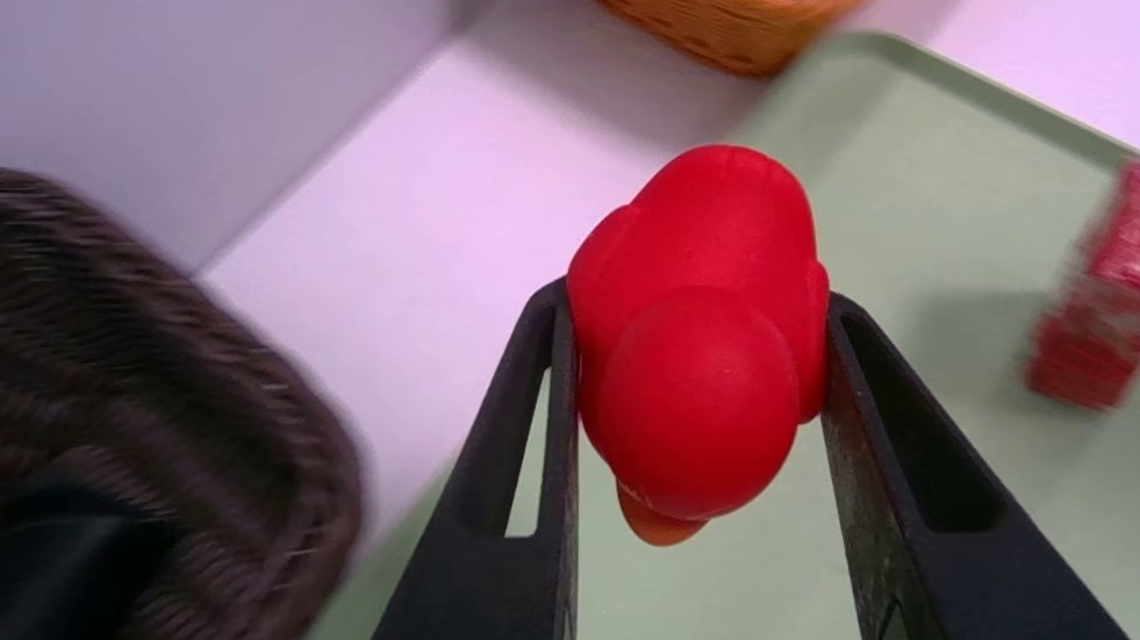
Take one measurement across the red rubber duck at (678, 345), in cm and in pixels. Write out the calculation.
Actual span ≈ 3.5 cm
Endpoints: (581, 355), (824, 332)
Span in pixels = √((824 - 581)² + (355 - 332)²) = 244 px
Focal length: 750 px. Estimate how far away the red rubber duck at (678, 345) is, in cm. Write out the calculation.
Distance from the camera = focal length · actual span / span in pixels = 750 · 3.5 / 244 = 10.8 cm
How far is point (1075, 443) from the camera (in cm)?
28.1
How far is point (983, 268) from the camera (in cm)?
31.3
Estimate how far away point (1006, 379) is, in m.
0.29
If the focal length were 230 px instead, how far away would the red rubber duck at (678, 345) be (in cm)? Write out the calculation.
Distance from the camera = focal length · actual span / span in pixels = 230 · 3.5 / 244 = 3.3 cm
